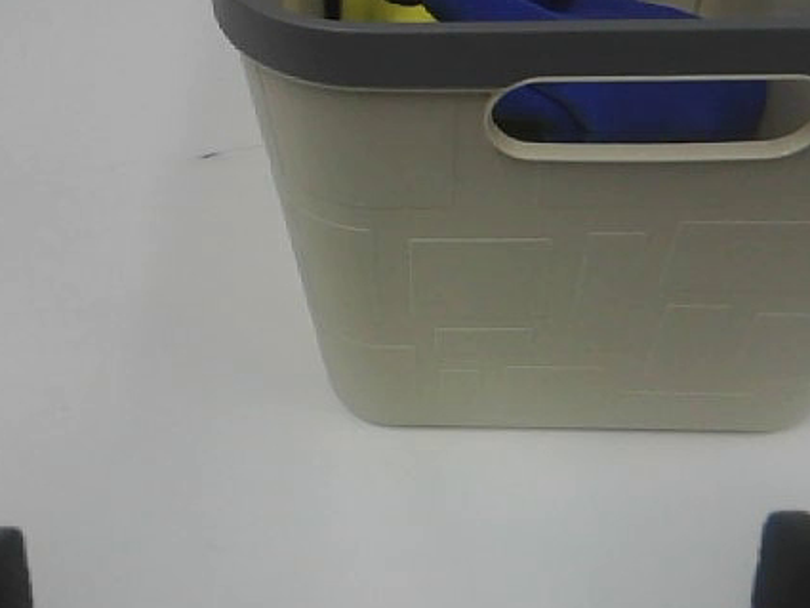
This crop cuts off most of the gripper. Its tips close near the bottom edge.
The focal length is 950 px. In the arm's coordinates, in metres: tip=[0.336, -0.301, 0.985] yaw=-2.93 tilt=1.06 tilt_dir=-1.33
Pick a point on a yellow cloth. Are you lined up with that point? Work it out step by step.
Yellow cloth: pixel (361, 2)
Going straight down, the gripper lands: below the image
Gap right in the image ~ -0.012 m
Gap up in the image ~ 0.359 m
Image right, in the arm's axes = (cos(yaw), sin(yaw)) = (cos(-2.93), sin(-2.93)) = (-0.978, -0.210)
Image up, in the arm's axes = (-sin(yaw), cos(yaw)) = (0.210, -0.978)
Move = gap right * image right + gap up * image up = -0.012 * (-0.978, -0.210) + 0.359 * (0.210, -0.978) = (0.087, -0.349) m
Target = tip + move = (0.336, -0.301) + (0.087, -0.349) = (0.423, -0.650) m
Length of the move = sqrt(0.087**2 + (-0.349)**2) = 0.360 m
Lined up (within 0.02 m)? 0.360 >= 0.02, so no
